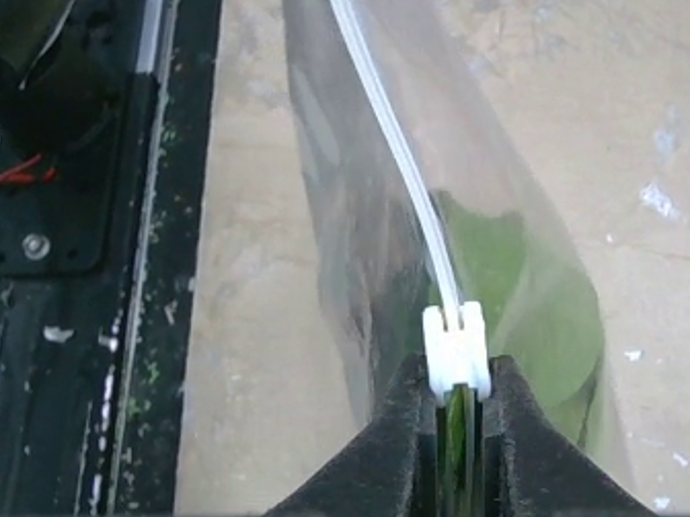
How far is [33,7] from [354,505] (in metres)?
0.357

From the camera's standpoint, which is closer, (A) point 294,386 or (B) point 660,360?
(B) point 660,360

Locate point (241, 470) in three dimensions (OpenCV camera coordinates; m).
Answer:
(-0.049, 0.103, 0.397)

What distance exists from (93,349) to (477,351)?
0.350m

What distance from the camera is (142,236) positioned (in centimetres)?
46.9

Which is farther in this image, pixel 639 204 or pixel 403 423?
pixel 639 204

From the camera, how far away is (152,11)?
1.720 feet

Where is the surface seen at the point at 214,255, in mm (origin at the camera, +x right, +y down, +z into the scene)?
(-68, -1, 449)

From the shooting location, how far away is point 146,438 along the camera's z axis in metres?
0.417

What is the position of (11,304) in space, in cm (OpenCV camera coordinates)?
(-17.4, 2.5, 45.4)

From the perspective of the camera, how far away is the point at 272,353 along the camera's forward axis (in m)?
0.420

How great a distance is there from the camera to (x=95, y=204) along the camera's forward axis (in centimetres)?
46.2

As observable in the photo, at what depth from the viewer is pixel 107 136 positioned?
47.8 cm

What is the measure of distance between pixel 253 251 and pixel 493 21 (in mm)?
197

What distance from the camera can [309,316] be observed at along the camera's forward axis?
424 millimetres

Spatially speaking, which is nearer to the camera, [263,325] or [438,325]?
[438,325]

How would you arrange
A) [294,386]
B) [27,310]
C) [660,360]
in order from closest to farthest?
[660,360]
[294,386]
[27,310]

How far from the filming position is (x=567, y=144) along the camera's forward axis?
0.435m

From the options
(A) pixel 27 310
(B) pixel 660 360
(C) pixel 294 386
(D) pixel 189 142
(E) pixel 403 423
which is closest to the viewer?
(E) pixel 403 423

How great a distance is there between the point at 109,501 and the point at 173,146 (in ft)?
0.660

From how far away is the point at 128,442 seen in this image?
418 millimetres

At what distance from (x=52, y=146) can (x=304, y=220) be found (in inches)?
5.71

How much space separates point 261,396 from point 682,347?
0.210 meters
